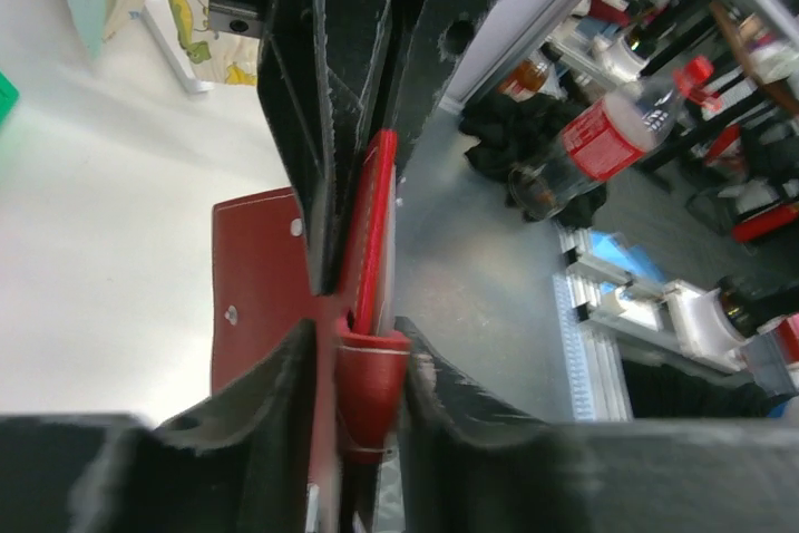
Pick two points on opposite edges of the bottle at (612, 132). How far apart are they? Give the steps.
True size ~ 10.1 cm
Edge pixels: (593, 104), (633, 162)
Size in pixels = sqrt((633 - 593)**2 + (162 - 104)**2) = 70 px
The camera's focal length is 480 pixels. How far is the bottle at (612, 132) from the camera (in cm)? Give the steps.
Distance from the camera = focal length * true size / size in pixels = 480 * 10.1 / 70 = 69.3 cm
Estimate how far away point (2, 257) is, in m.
0.43
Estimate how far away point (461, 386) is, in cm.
9.1
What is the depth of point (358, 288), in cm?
11.6
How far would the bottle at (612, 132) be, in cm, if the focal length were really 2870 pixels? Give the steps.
Distance from the camera = focal length * true size / size in pixels = 2870 * 10.1 / 70 = 414.1 cm
